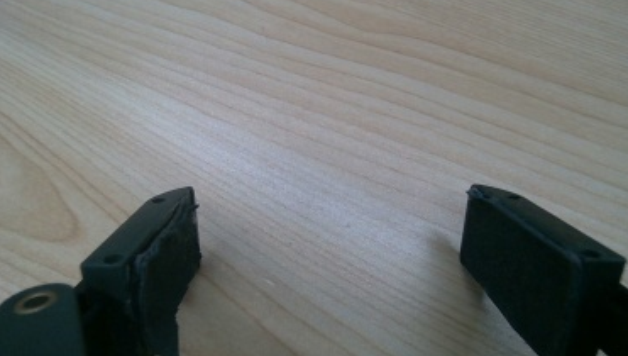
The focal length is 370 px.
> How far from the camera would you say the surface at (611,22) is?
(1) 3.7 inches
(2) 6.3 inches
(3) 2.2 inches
2
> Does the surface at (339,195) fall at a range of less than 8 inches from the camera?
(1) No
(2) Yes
2
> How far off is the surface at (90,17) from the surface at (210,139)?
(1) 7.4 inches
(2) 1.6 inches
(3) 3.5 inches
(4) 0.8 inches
3
